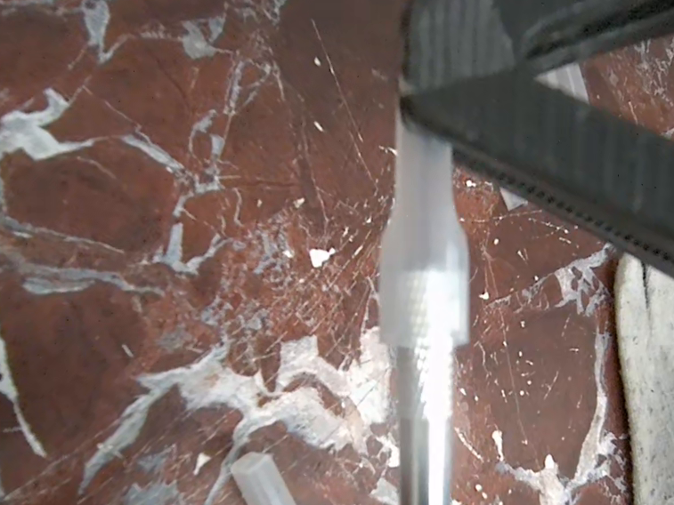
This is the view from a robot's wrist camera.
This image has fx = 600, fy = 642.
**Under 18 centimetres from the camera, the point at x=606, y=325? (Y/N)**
N

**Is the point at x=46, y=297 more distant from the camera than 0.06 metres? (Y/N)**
Y

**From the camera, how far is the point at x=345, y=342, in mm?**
174 millimetres

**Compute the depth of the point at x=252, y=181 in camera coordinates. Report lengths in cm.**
16.8 centimetres

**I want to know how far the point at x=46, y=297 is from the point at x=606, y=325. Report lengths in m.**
0.210 metres

